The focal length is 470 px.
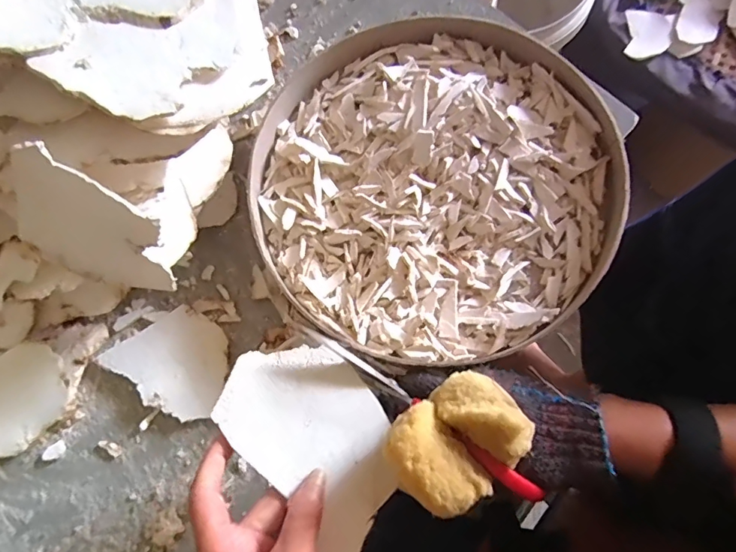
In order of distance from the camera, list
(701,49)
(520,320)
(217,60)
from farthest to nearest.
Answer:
(701,49), (520,320), (217,60)

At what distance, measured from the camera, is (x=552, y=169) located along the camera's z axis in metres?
0.384

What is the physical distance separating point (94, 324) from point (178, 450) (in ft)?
0.439

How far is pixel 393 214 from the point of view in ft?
1.279

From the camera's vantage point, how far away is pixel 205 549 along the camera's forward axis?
26.7 centimetres

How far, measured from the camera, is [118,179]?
1.065 ft

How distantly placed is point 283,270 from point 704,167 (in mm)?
714

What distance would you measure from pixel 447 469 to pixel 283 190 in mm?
268

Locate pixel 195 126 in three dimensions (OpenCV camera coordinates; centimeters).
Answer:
(-10.6, -9.2, 29.1)

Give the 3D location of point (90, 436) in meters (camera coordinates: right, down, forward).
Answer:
(-0.226, 0.131, 0.400)

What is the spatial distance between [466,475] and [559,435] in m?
0.062

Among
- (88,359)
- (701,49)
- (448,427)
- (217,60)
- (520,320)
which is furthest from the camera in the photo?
(701,49)

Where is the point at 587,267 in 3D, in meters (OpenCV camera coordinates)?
(0.180, -0.007, 0.373)

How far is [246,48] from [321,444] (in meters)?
0.261

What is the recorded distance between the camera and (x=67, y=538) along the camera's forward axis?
38.2cm

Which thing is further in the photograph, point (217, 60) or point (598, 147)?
point (598, 147)

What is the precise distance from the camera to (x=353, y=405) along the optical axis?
0.314m

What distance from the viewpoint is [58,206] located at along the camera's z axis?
0.302 meters

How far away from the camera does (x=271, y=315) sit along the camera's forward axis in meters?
0.411

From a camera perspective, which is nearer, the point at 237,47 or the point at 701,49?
the point at 237,47

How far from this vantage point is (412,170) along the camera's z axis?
391 mm

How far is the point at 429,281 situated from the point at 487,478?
0.510ft

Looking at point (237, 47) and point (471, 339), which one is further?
point (471, 339)
